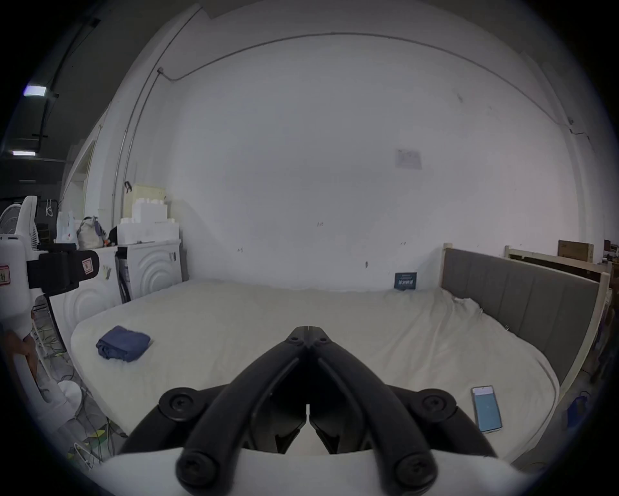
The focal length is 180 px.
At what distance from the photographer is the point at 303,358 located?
0.075 meters

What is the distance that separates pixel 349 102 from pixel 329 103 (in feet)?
0.549

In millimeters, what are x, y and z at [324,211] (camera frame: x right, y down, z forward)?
(107, -259, 1288)

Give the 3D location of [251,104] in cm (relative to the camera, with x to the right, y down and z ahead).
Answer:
(-53.3, -132.2, 129.7)

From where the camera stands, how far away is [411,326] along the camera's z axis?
2.145 feet

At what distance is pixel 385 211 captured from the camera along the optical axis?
1218mm

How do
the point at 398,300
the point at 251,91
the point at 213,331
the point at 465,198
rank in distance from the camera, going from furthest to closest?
the point at 251,91 → the point at 465,198 → the point at 398,300 → the point at 213,331

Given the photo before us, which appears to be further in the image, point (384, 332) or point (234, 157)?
point (234, 157)

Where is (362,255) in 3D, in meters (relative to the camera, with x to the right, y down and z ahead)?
(0.374, 0.049, 1.270)

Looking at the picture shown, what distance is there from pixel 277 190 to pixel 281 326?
0.985 meters

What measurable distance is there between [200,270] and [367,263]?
1.446 meters

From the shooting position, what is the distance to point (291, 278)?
136.0 cm

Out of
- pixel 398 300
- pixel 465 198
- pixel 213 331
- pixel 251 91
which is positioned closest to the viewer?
pixel 213 331

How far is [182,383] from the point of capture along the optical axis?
0.336 meters

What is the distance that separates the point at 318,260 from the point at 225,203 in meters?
0.903

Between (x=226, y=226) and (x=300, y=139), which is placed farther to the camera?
(x=226, y=226)

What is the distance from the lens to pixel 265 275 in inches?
54.81

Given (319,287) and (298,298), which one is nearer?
(298,298)

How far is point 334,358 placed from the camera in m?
0.069

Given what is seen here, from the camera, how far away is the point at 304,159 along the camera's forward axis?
127.7 centimetres

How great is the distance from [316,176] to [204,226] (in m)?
1.061

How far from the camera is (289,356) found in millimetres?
72

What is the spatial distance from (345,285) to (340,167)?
2.831 feet
